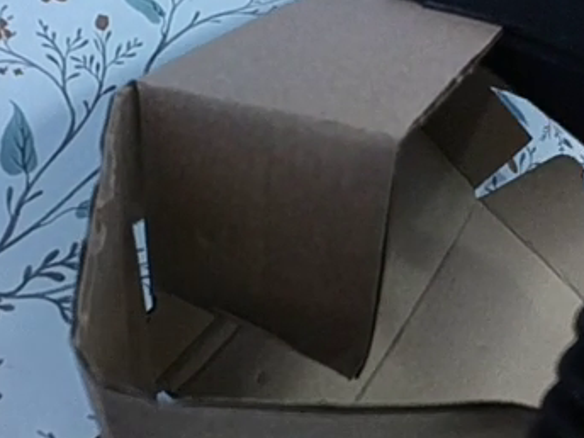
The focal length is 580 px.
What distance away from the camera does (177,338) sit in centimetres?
17.8

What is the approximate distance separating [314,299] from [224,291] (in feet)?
0.062

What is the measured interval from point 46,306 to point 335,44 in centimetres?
13.1

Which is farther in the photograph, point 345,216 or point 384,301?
point 384,301

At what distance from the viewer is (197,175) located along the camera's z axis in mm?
91

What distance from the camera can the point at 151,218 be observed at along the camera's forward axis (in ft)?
0.332

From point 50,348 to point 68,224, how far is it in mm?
44

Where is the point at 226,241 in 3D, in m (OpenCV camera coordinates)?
(-0.011, 0.004, 0.093)

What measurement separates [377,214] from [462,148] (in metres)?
0.204

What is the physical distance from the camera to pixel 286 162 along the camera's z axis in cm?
8.0

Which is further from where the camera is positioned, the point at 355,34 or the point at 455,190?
the point at 455,190

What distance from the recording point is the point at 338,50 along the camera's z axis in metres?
0.097

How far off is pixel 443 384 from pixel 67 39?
0.207 meters

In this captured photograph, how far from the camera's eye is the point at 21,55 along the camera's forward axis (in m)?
0.213

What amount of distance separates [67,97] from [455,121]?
17.1 centimetres

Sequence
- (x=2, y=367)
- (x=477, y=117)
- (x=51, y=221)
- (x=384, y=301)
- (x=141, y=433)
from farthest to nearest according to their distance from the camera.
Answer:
(x=477, y=117) → (x=384, y=301) → (x=51, y=221) → (x=2, y=367) → (x=141, y=433)

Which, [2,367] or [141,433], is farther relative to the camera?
[2,367]

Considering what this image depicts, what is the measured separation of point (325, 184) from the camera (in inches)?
3.05

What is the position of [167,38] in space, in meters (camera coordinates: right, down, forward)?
(-0.056, -0.080, 0.245)

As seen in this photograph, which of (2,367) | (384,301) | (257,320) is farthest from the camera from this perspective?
(384,301)

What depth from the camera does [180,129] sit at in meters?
0.089

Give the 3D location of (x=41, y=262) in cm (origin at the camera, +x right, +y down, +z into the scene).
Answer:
(-8.4, 1.6, 18.2)

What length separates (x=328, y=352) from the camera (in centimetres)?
9.0
